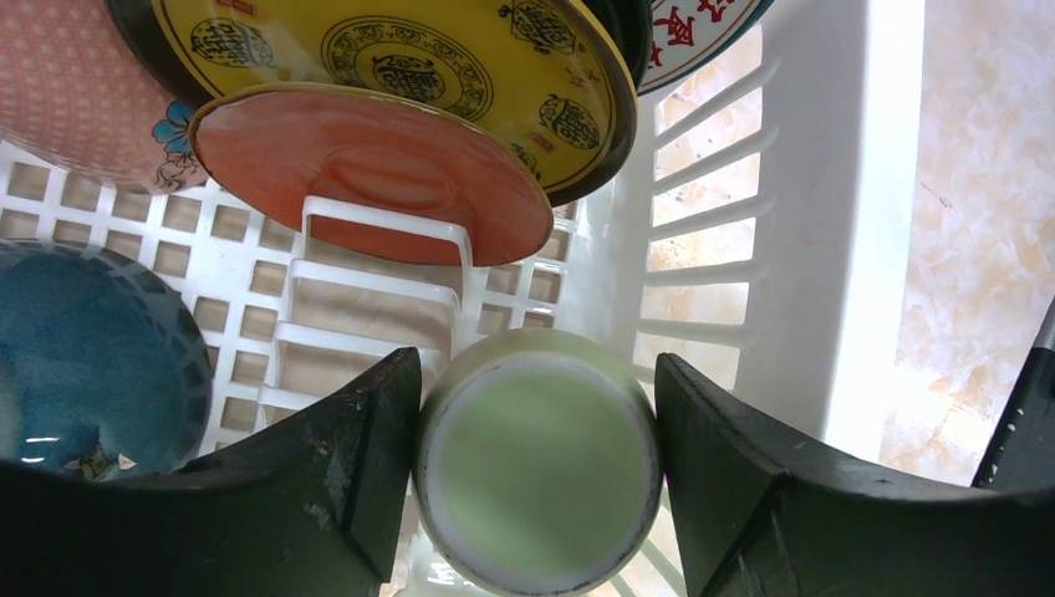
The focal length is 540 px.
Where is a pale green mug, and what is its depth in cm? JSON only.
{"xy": [539, 462], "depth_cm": 12.6}
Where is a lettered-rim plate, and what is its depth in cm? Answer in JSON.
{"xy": [684, 24], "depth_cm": 17.4}
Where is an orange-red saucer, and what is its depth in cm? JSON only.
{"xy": [360, 168], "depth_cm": 17.2}
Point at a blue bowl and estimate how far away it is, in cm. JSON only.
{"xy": [76, 348], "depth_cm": 17.5}
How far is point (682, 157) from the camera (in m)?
0.24
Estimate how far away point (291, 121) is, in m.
0.14
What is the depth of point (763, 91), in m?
0.16
